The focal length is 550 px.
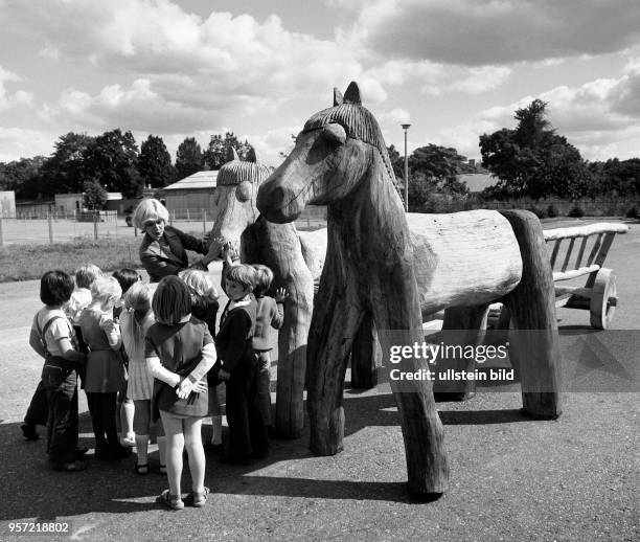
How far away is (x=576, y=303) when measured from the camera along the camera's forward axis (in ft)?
23.0

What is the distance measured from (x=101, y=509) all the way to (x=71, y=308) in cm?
144

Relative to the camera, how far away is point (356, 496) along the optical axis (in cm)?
302

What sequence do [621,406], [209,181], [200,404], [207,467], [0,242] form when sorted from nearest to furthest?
[200,404] → [207,467] → [621,406] → [0,242] → [209,181]

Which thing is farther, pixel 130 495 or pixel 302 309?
pixel 302 309

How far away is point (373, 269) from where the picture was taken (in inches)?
116

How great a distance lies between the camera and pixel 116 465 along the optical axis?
138 inches

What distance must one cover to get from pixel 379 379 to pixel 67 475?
2840 millimetres

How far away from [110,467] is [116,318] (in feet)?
3.20

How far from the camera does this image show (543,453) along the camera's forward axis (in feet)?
11.6

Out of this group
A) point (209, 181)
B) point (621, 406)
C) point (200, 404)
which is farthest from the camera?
point (209, 181)

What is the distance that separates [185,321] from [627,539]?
2393 millimetres

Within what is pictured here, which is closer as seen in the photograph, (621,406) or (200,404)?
(200,404)

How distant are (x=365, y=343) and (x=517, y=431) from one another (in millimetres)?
1543

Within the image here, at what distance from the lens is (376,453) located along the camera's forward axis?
3602 millimetres

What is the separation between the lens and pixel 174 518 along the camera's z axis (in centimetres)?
282

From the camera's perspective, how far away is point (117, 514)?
289 cm

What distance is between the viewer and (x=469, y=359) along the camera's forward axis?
181 inches

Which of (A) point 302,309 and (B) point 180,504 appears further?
(A) point 302,309

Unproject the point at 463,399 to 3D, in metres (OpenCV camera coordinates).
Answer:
(1.20, 1.07, 4.62)

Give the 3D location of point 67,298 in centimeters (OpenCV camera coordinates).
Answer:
(-157, 17, 344)

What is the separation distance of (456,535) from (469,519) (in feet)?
0.55

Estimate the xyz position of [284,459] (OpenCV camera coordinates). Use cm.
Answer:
(-22, 120, 352)
